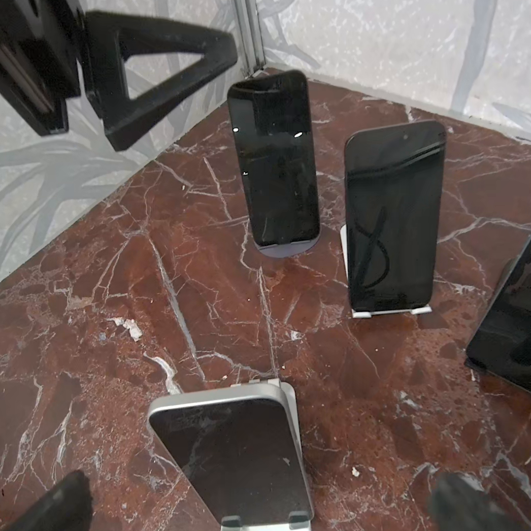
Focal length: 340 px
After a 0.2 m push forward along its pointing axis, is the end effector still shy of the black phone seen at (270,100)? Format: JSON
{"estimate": true}

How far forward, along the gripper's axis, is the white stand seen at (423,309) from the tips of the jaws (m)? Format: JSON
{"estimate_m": 0.205}

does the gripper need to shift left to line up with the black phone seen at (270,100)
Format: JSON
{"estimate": false}

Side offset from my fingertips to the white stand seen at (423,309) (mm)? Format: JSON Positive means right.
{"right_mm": 153}

